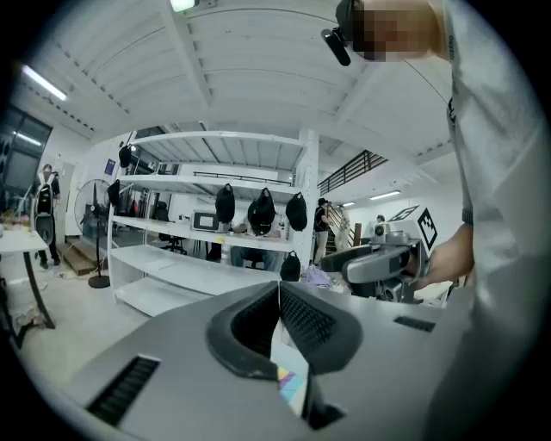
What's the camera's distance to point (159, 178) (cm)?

85.1 cm or so.

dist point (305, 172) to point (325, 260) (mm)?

Estimated: 926 mm.

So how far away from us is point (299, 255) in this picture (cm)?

Depth: 90.5 cm.

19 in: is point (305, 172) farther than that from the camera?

yep

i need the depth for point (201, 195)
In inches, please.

Maybe 58.2 in.

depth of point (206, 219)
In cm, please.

It's about 104.7 cm away.

